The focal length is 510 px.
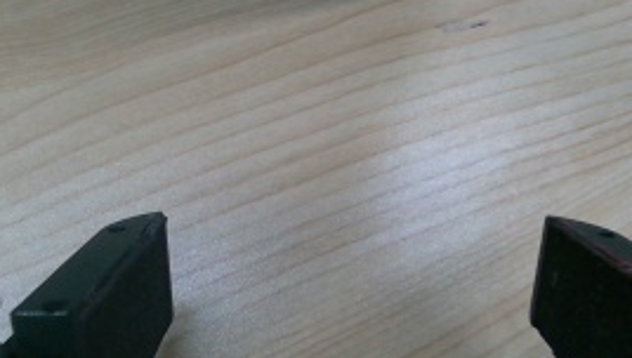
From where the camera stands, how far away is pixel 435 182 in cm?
13.7

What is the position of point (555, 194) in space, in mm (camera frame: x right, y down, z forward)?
(66, 4, 141)

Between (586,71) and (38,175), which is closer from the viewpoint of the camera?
(38,175)

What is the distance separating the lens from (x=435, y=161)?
141mm

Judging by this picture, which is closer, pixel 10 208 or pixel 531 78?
pixel 10 208

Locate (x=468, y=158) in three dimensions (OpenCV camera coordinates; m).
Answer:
(0.042, -0.005, 0.143)

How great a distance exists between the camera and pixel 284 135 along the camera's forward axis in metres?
0.138

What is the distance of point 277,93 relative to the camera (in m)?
0.146

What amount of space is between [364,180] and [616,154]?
7.9 cm

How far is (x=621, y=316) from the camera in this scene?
7.3cm

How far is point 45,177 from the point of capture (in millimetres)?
120

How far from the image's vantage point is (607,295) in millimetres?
76

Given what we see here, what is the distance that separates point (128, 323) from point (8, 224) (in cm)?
6.0

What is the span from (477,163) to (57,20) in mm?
127

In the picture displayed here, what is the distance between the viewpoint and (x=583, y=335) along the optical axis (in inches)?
3.18

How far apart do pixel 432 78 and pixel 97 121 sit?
0.318 ft

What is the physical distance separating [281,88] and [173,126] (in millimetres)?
33

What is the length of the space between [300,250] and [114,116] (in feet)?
0.200

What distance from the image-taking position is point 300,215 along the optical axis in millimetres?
125

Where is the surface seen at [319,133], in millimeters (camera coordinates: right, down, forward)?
(1, -12, 140)
